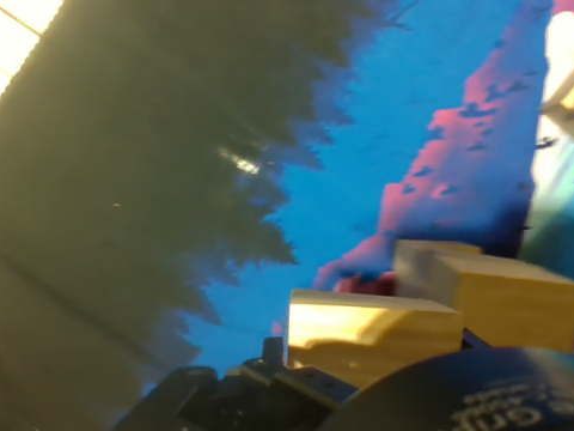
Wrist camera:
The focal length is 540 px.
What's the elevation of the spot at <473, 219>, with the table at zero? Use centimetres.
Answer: 0.0 cm
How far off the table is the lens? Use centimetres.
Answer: 49.2 cm
